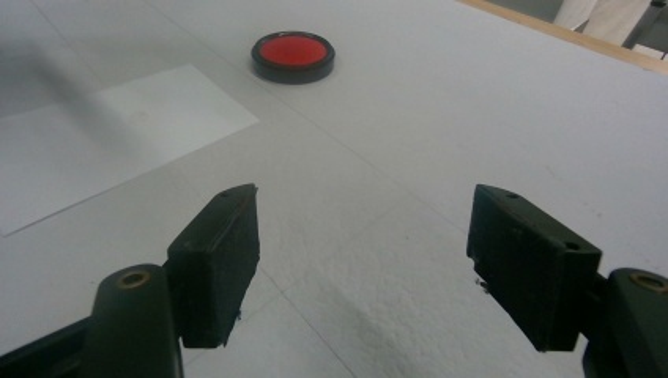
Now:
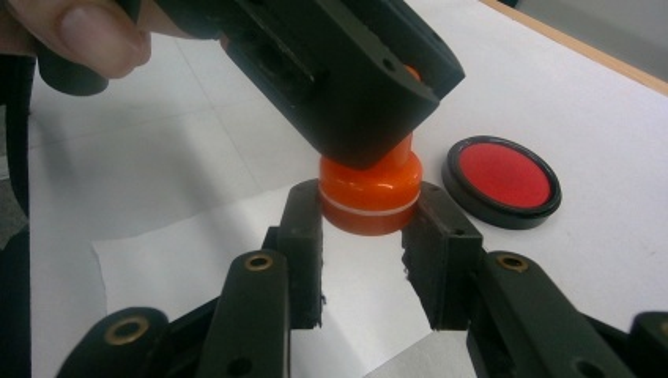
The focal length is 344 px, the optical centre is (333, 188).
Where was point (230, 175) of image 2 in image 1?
[82, 81]
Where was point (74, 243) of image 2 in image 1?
out of view
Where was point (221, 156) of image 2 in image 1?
[75, 72]
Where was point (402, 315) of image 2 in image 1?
[203, 134]
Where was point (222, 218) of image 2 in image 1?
[74, 104]
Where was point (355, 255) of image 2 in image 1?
[174, 111]
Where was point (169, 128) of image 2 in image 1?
[30, 60]
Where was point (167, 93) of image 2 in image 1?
[28, 40]
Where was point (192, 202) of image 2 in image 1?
[50, 99]
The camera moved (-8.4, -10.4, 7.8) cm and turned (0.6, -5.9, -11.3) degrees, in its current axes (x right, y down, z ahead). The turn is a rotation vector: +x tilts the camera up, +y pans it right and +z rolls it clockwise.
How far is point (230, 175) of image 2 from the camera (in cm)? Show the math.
Same point in image 1: (82, 81)
Lens distortion: small
With the camera's turn undone = (82, 81) rotated by (-0.6, 5.9, 11.3) degrees = (156, 51)
Parallax in y = 51 - 175 = -124 px
Pixels from centre = 51 - 188 = -137 px
Depth = (focal length × move down - pixels from centre × move ahead) / parallax = (344 × (-10.4) - (-137) × 7.8) / (-124) = (-3577.6 - (-1068.6)) / (-124) = -2509 / (-124) = 20.2 cm
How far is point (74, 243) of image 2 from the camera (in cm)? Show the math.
Same point in image 1: out of view, so can't triangulate
Depth by eye ≈ 15.8 cm
